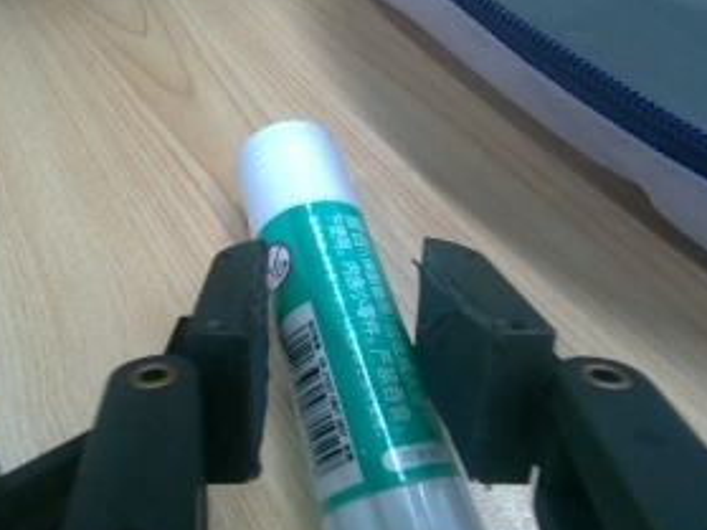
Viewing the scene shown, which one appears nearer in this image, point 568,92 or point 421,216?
point 568,92

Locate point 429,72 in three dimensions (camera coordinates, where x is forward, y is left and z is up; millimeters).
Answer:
(174, -23, 60)

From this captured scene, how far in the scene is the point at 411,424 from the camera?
83 millimetres

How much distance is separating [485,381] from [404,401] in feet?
0.049

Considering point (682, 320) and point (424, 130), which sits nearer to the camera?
point (682, 320)

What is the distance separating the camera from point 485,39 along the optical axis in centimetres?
13.3

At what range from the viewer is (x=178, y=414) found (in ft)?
0.196

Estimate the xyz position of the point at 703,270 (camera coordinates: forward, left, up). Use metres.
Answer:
(0.136, -0.081, -0.001)

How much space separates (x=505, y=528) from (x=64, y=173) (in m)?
0.140

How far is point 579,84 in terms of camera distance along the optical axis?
0.116m

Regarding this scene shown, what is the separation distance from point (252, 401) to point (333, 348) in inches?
0.78

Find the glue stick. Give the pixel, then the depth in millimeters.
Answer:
(333, 292), 93 millimeters

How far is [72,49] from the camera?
0.593ft

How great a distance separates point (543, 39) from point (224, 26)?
0.116 metres

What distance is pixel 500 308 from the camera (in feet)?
0.257

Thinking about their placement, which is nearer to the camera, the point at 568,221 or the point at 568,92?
the point at 568,92

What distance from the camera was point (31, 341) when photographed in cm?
12.1

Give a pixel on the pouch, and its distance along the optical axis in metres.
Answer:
(675, 64), 0.166 metres

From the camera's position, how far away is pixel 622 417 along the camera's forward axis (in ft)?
0.210
